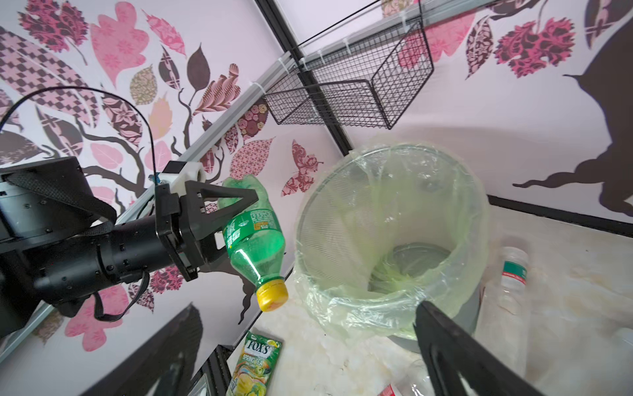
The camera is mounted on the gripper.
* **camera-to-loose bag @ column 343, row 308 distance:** 24.4 cm
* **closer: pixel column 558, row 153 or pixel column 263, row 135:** pixel column 558, row 153
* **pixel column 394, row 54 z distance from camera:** 45.4 cm
